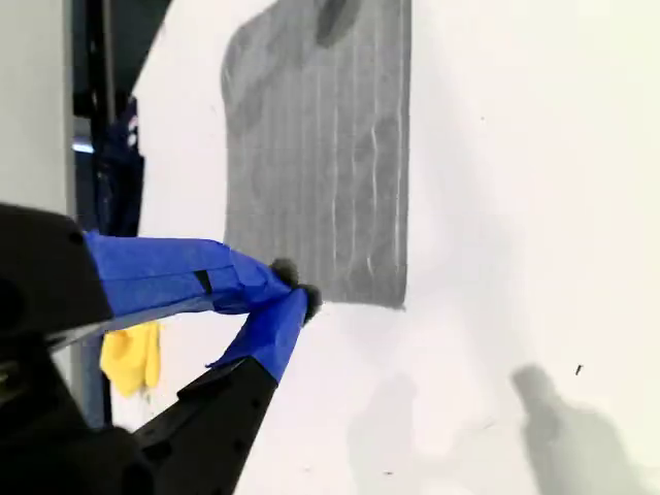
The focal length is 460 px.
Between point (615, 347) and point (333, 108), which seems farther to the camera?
point (333, 108)

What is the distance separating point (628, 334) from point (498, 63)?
5.84 inches

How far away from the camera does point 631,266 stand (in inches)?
7.97

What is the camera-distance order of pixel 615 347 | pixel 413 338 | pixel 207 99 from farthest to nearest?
1. pixel 207 99
2. pixel 413 338
3. pixel 615 347

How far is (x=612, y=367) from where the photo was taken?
0.206 meters

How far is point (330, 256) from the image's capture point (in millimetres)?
341

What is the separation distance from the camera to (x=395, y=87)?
11.62 inches

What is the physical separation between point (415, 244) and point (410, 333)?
0.180ft

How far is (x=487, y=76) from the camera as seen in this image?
0.829 feet

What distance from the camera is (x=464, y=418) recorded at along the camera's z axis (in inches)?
10.16

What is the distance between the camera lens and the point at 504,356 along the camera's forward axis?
0.242m

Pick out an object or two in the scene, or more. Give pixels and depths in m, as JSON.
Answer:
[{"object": "towel", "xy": [330, 155], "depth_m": 0.339}]

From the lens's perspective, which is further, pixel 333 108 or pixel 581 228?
pixel 333 108

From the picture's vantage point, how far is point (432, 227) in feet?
0.911

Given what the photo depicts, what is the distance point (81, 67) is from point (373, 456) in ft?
3.141

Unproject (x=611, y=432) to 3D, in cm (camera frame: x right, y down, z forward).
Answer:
(12.2, 8.2, 20.5)

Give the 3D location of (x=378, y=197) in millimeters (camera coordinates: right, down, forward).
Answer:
(30, -32, 306)

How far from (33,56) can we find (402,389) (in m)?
0.888
